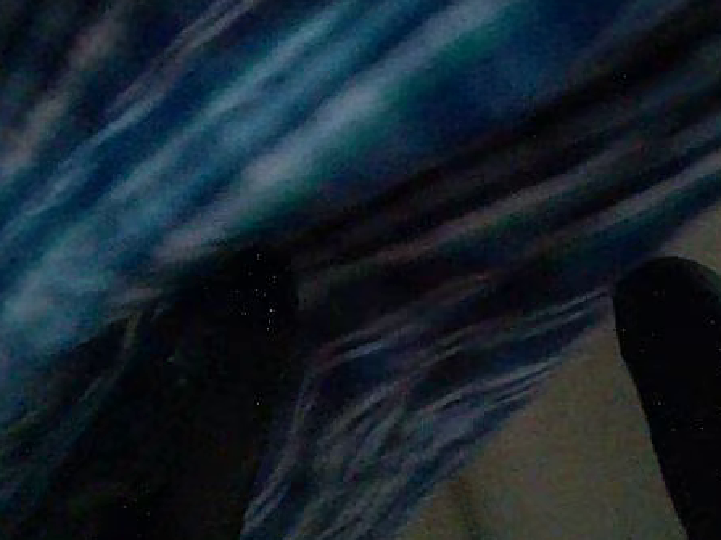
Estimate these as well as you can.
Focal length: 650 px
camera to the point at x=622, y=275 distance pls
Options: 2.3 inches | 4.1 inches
4.1 inches
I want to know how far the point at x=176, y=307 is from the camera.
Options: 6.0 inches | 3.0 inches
3.0 inches
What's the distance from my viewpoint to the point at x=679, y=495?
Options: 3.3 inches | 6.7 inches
3.3 inches
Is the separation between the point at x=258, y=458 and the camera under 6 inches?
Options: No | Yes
Yes
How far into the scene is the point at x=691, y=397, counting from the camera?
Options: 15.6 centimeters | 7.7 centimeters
7.7 centimeters
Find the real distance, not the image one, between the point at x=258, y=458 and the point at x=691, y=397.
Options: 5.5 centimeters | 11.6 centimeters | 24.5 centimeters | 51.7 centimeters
5.5 centimeters
